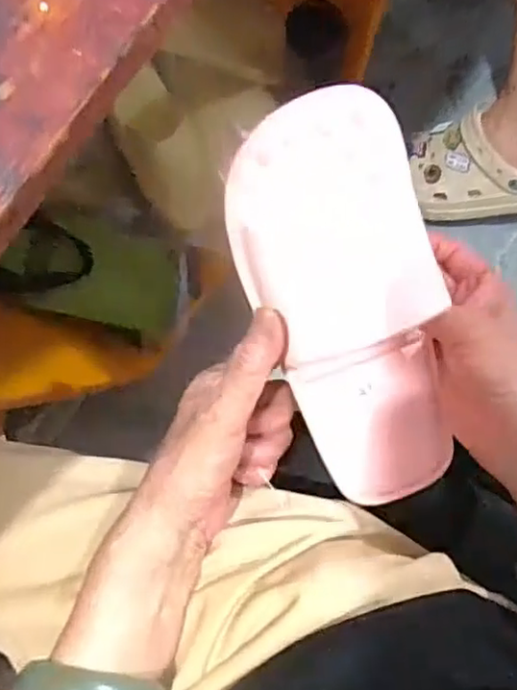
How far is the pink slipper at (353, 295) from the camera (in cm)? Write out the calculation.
Edge pixels: (288, 101), (403, 498)
Actual span parallel to the image plane ≈ 21.6 cm
Span in the image = √((403 − 288)² + (498 − 101)²) = 413 px
Focal length ≈ 650 px
Distance = focal length × actual span ÷ span in the image = 650 × 21.6 ÷ 413 = 34.0 cm
